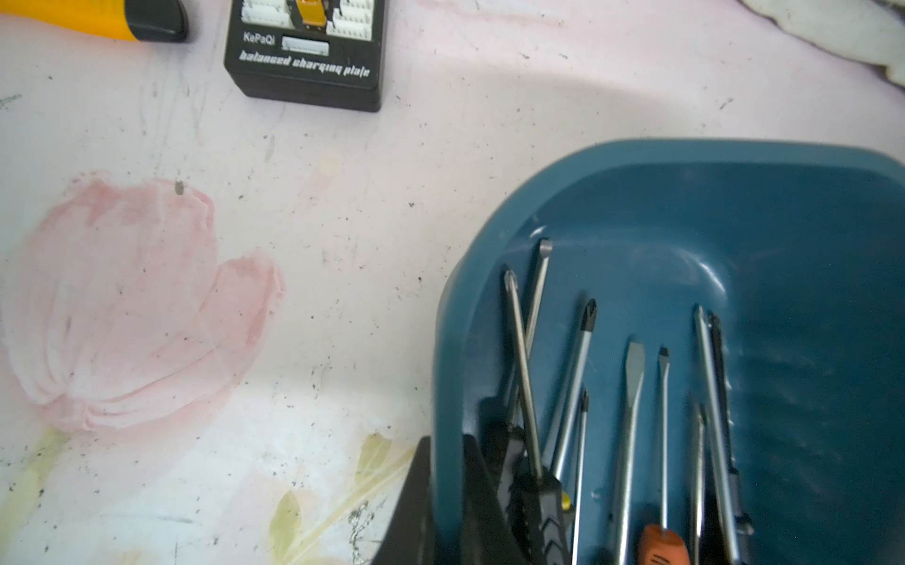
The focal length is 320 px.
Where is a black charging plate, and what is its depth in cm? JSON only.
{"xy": [306, 58], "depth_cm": 14.4}
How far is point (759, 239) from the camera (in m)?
0.12
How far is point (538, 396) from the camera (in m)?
0.14
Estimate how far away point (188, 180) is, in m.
0.15
